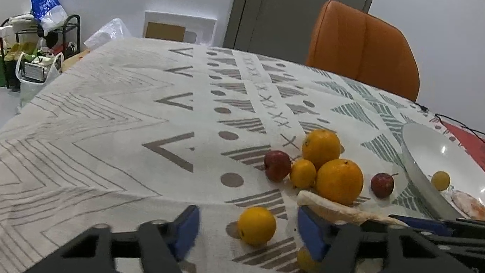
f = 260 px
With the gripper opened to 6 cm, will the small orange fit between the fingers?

yes

